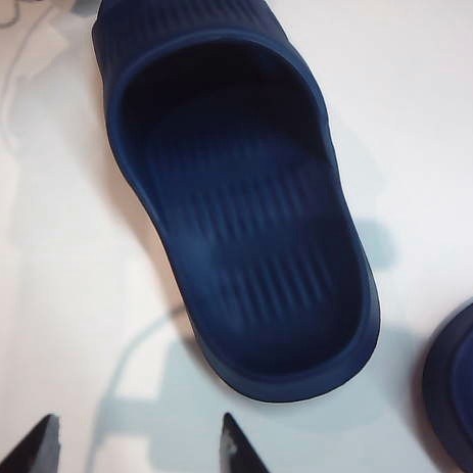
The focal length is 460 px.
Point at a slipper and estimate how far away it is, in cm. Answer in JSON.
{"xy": [217, 116], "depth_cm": 25.2}
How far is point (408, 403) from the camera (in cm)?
20.6
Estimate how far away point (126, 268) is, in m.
0.266
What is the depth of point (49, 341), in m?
0.258
